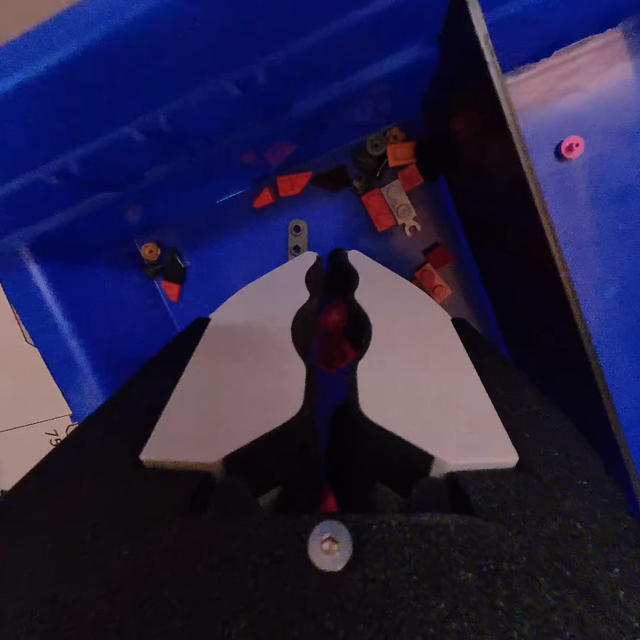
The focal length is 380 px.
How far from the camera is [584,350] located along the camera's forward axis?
82 millimetres

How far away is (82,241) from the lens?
5.39 inches

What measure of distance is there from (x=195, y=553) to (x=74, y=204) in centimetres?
9.8

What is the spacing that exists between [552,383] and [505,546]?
0.250 ft

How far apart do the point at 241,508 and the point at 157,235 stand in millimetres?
135

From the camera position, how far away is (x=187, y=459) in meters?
0.068

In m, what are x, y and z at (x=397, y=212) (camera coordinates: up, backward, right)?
(0.043, -0.145, 0.031)

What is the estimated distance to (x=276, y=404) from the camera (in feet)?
0.248

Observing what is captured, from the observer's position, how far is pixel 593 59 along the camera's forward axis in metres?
0.125

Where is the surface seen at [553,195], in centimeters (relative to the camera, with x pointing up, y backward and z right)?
(4.9, -14.0, 9.1)

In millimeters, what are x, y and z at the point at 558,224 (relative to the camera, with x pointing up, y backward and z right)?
(38, -143, 94)

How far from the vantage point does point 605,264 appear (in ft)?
0.473

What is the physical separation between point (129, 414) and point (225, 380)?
1.8cm

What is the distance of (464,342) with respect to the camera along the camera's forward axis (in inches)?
3.41

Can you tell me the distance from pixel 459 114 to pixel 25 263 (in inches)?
5.36

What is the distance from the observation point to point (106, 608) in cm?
4.9

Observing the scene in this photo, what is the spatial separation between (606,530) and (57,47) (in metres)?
0.106

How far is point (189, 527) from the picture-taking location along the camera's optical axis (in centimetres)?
5.6
